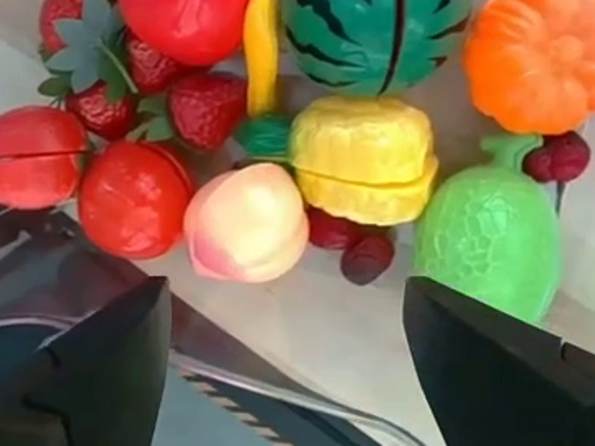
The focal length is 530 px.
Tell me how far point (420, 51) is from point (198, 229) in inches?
3.96

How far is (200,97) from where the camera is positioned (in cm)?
20.8

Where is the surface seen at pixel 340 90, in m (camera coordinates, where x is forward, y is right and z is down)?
(0.184, 0.014, -0.046)

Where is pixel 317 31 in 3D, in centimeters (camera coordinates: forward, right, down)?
(16.5, 0.6, -6.0)

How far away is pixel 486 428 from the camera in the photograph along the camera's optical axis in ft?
0.268

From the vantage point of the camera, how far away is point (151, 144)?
8.79 inches

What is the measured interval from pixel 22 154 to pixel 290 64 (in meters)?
0.114

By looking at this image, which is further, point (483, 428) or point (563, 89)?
point (563, 89)

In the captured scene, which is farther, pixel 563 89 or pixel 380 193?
pixel 380 193

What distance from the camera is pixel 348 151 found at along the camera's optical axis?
0.187 metres

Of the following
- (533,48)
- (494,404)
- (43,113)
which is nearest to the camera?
(494,404)

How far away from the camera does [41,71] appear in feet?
0.841

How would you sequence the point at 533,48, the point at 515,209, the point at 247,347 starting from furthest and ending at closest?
the point at 247,347
the point at 515,209
the point at 533,48

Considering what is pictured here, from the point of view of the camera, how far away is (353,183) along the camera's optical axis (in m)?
0.191

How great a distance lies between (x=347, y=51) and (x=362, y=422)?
0.618 feet

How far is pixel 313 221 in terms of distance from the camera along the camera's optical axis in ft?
0.708

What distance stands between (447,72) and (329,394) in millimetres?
164

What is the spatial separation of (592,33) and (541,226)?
6.3 cm

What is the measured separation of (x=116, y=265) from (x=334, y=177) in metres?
0.147

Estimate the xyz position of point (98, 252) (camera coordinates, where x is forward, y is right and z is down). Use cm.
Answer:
(28.1, -10.8, 1.6)

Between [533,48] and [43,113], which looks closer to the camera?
[533,48]

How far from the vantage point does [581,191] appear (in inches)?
8.59

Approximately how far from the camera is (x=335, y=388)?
27.1 centimetres
